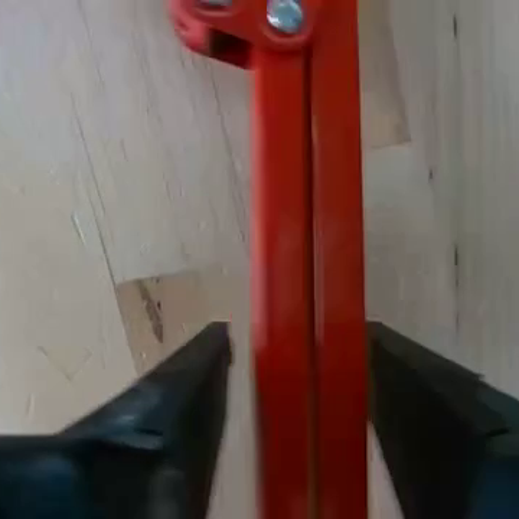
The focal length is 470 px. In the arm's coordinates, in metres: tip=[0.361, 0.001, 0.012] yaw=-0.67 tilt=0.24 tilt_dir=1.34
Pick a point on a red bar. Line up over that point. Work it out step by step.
Red bar: pixel (307, 260)
Spot straight below the gripper: (301, 345)
Offset right in the picture ≈ 0.001 m
Offset up in the picture ≈ 0.023 m
Picture right, in the arm's axes = (cos(yaw), sin(yaw)) = (cos(-0.67), sin(-0.67)) = (0.784, -0.621)
Picture up, in the arm's axes = (-sin(yaw), cos(yaw)) = (0.621, 0.784)
Move = offset right · picture right + offset up · picture up = 0.001 · (0.784, -0.621) + 0.023 · (0.621, 0.784) = (0.015, 0.017) m
Target = tip + move = (0.361, 0.001) + (0.015, 0.017) = (0.376, 0.018) m
Distance to move = √(0.015² + 0.017²) = 0.023 m
Lined up before the move (within 0.02 m)? 0.023 ≥ 0.02, so no
